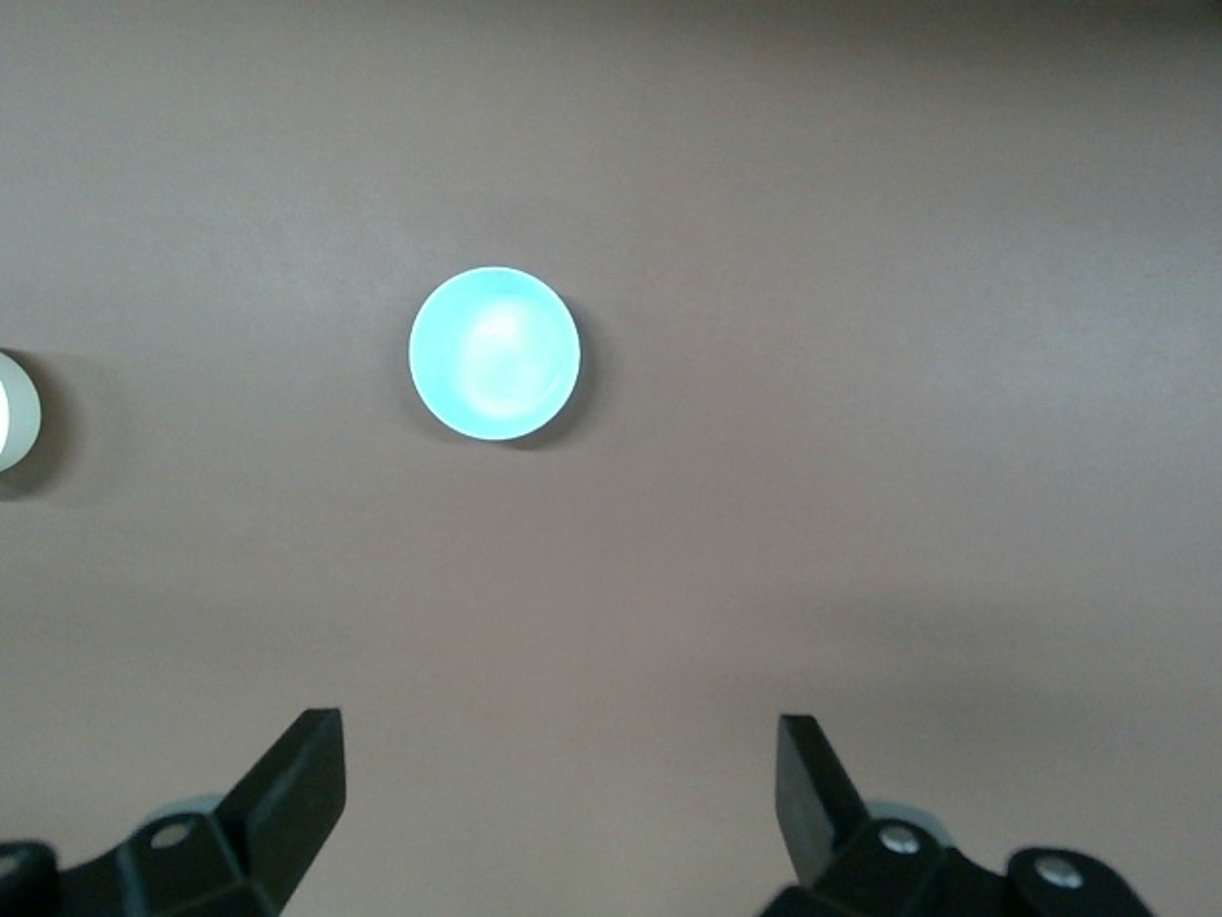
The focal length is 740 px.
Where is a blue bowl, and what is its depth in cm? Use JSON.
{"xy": [495, 354], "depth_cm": 55.9}
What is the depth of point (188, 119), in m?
0.55
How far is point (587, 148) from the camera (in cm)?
54.6
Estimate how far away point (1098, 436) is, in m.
0.55
